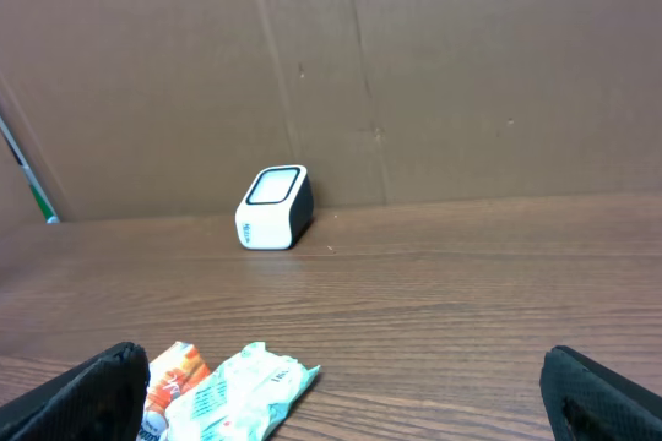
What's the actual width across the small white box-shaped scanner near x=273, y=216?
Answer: 0.113 meters
